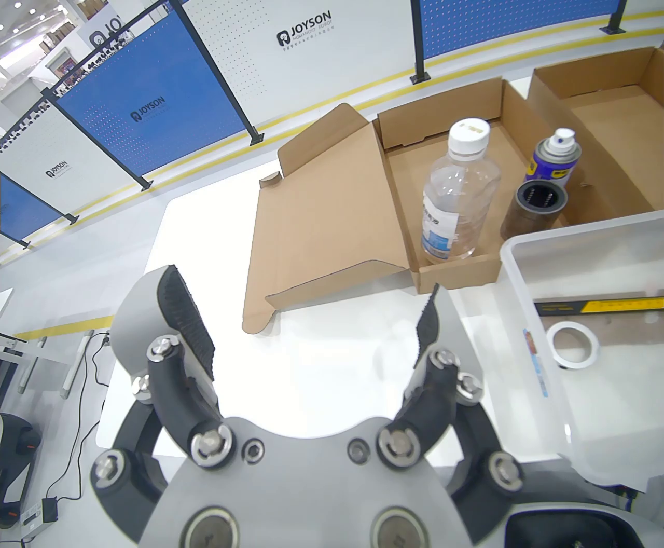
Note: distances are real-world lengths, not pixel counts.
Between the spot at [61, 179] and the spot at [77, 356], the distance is 2.2 meters.
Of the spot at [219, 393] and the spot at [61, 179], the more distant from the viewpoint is the spot at [61, 179].
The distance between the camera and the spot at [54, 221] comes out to 3.1 meters.
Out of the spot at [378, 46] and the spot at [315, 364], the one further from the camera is the spot at [378, 46].
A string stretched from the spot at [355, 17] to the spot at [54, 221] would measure 4.2 meters.
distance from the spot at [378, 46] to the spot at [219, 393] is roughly 2.5 meters
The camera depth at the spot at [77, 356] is 1.7 meters.
